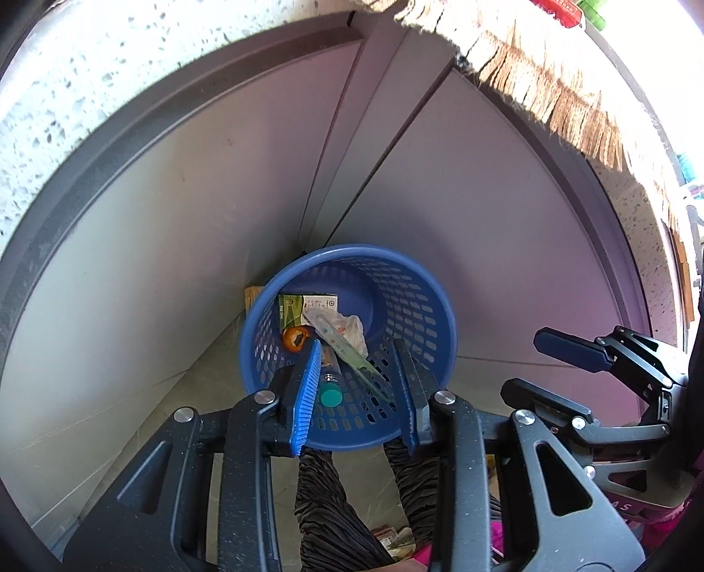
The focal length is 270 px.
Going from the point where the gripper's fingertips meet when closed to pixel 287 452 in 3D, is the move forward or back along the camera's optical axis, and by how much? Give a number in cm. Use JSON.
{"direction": "back", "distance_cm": 6.7}

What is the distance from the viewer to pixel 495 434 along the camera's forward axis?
6.1cm

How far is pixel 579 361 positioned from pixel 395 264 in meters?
0.207

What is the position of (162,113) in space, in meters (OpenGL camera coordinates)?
(-0.078, 0.067, -0.074)

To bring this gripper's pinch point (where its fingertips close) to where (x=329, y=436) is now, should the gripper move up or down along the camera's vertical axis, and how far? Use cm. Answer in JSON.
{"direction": "down", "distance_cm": 16.3}

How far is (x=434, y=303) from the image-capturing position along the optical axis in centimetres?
30.9

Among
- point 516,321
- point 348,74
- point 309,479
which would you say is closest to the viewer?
point 348,74

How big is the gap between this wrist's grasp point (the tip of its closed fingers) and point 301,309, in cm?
35.4

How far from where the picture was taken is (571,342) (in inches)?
4.74

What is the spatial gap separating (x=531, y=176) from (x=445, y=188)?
0.095m

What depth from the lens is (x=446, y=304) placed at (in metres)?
0.293

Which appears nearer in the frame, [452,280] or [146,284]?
[146,284]

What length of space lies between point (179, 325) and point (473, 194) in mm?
382

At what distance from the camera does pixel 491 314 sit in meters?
0.346

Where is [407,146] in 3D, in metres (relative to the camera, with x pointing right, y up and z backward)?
(0.053, 0.131, -0.242)

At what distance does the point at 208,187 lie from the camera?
0.148 m

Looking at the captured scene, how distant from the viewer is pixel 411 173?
26.7 cm

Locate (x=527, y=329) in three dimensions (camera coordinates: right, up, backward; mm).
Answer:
(231, -68, -303)

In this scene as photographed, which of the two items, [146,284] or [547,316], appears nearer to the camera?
[146,284]

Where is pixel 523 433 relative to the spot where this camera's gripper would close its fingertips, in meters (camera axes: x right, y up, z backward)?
(0.048, -0.008, 0.075)

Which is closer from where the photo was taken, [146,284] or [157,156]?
[157,156]

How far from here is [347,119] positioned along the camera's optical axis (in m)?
0.227

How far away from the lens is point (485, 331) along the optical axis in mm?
383

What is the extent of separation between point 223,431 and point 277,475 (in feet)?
2.817

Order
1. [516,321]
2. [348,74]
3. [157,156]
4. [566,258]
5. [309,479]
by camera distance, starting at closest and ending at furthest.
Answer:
[157,156] → [348,74] → [566,258] → [516,321] → [309,479]

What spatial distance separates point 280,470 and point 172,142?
891mm

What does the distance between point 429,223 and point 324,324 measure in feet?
0.776
